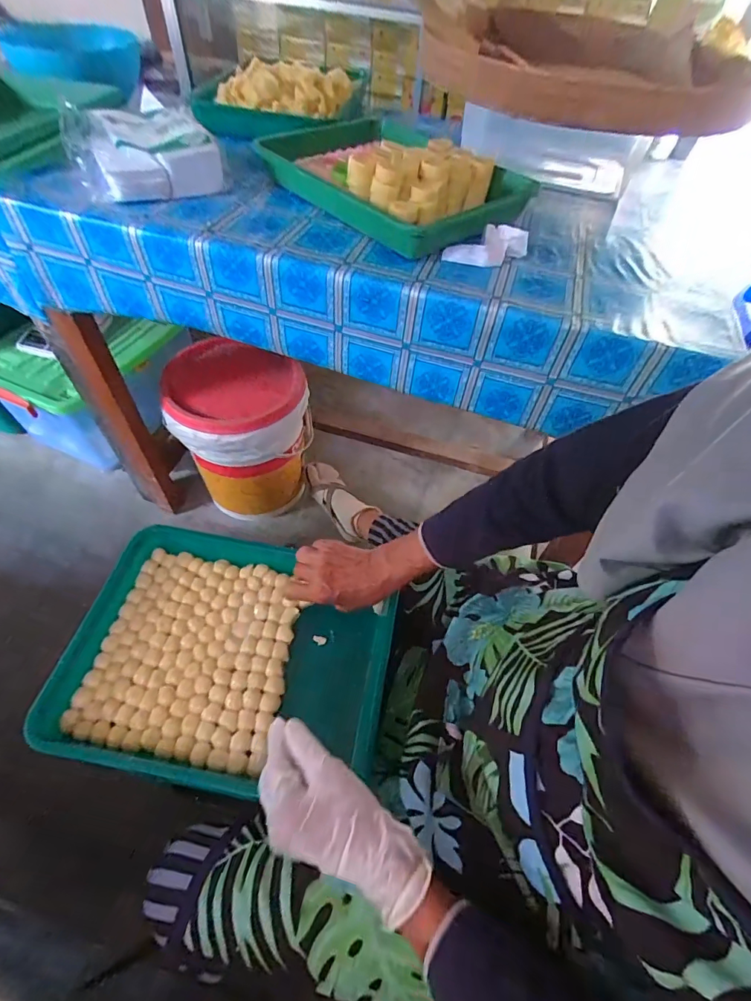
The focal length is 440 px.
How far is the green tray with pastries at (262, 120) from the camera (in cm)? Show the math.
Edges: (190, 106), (362, 106)
Physical size ≈ 33.4 cm
Apparent size = 362 - 190 = 172 px
Depth = focal length * physical size / apparent size = 440 * 33.4 / 172 = 85.4 cm
